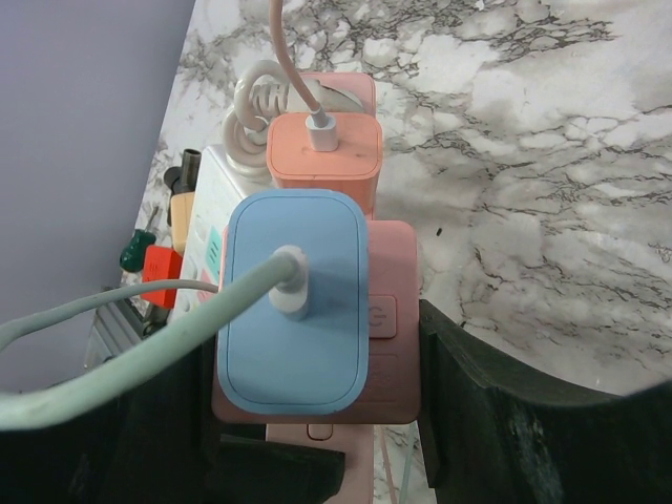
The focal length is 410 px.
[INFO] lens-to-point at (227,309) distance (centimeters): 7.2
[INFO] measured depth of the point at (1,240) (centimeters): 56.9
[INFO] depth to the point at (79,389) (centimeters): 6.1
